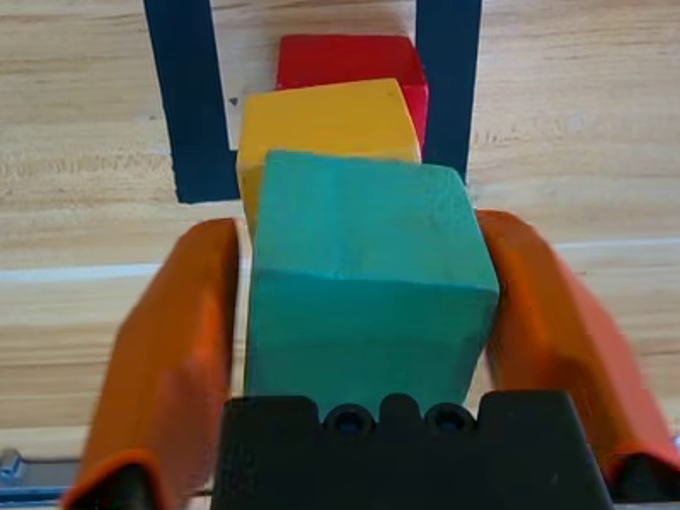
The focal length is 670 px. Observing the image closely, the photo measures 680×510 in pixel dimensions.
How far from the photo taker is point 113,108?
21.4cm

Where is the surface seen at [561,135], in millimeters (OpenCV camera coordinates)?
(75, -41, 229)

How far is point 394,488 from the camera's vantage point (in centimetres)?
7.1

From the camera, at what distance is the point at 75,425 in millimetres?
308

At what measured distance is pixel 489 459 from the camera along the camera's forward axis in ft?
0.242

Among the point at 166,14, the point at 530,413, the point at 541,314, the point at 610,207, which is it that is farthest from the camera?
the point at 610,207

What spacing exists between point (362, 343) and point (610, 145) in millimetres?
156

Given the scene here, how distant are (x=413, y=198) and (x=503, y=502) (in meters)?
0.065

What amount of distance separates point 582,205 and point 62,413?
0.238m

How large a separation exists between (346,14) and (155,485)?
15.5cm

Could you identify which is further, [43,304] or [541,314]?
[43,304]

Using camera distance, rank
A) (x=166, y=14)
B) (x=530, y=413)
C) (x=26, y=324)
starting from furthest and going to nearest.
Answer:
(x=26, y=324)
(x=166, y=14)
(x=530, y=413)

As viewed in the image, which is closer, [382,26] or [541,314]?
[541,314]

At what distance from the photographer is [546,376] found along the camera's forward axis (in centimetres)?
9.9

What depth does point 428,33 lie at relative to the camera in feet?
0.670

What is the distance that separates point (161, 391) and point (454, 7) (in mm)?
154

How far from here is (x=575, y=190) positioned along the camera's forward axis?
0.243m

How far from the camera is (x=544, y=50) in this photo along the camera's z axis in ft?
0.688

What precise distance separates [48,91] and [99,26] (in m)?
0.029

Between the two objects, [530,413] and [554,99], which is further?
[554,99]

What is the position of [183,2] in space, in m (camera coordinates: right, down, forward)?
(-0.047, -0.076, 0.194)

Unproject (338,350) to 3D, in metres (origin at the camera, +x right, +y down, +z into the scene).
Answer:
(0.000, 0.016, 0.116)

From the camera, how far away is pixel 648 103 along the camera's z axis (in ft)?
0.731
